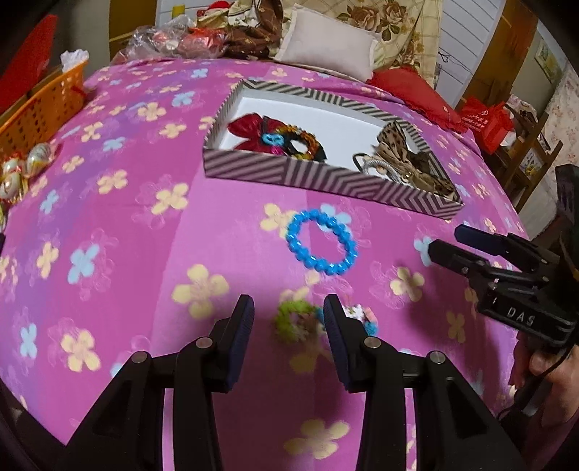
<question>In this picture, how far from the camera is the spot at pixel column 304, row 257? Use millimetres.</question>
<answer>175 millimetres.</answer>
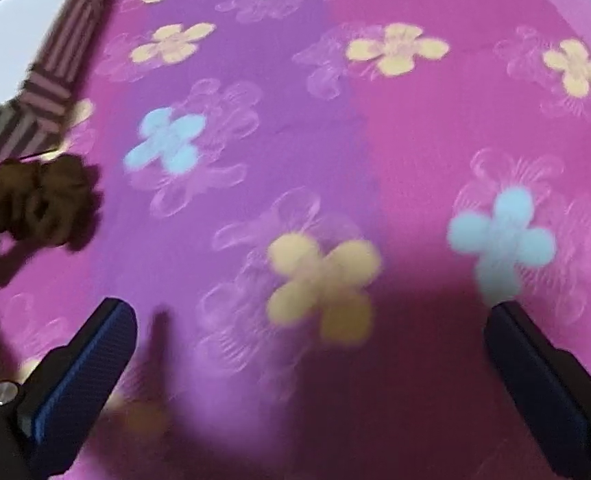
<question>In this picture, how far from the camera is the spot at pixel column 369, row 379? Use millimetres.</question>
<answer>115 millimetres.</answer>
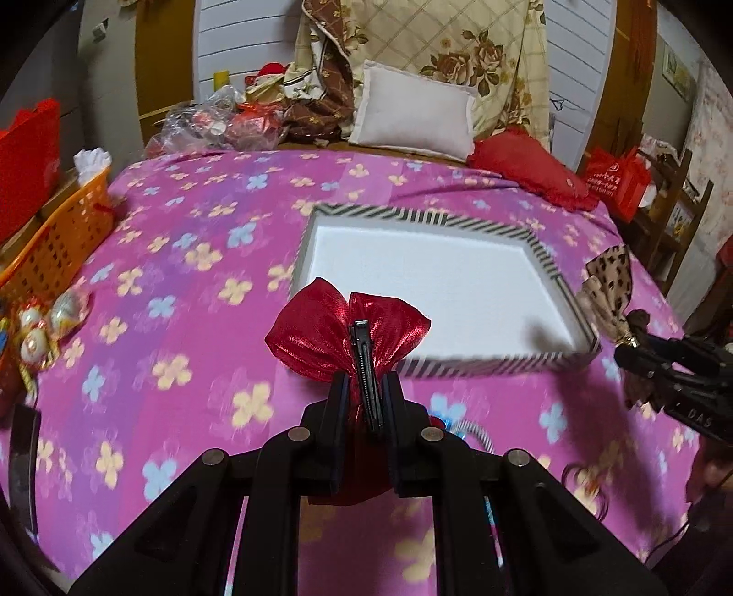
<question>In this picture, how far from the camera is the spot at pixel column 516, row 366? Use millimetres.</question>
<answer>225 millimetres.</answer>
